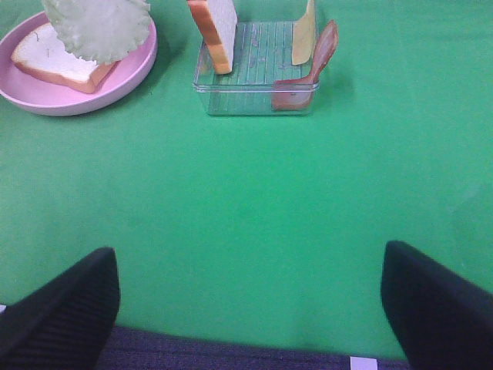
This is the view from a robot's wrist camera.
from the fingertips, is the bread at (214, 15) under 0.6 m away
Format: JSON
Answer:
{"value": true}
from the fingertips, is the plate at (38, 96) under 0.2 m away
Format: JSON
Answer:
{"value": false}
